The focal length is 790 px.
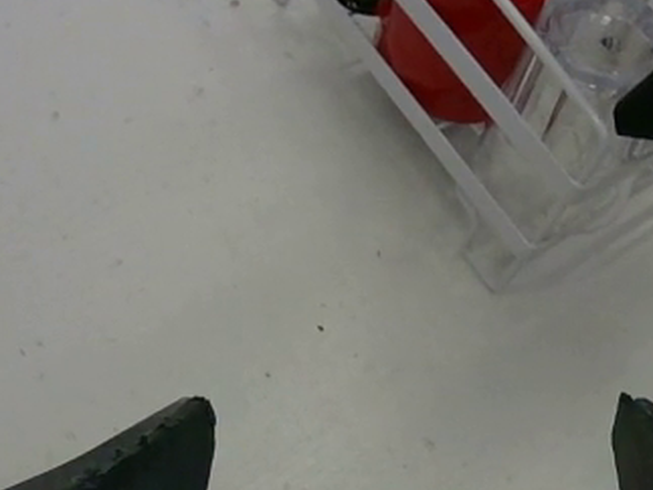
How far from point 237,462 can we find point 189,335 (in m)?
0.066

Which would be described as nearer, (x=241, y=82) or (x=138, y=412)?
(x=138, y=412)

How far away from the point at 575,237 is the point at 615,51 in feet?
0.472

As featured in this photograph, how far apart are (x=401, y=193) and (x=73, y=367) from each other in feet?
0.631

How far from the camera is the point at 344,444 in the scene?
37.3 centimetres

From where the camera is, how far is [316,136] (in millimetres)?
457

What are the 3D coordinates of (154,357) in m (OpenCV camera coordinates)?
(-0.079, 0.053, 0.381)

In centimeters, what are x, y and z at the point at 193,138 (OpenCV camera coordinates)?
(-6.9, -5.6, 44.4)

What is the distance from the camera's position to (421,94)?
16.35 inches

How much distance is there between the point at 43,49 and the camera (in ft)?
1.500

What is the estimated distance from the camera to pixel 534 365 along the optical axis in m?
0.408

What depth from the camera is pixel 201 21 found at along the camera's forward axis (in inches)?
19.06

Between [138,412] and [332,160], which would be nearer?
[138,412]

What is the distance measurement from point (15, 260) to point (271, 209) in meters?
0.124

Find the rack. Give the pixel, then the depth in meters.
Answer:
(478, 235), 0.442 meters

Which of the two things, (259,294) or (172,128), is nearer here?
(259,294)

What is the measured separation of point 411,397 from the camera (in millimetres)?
389

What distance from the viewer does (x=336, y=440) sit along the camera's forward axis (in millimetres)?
373
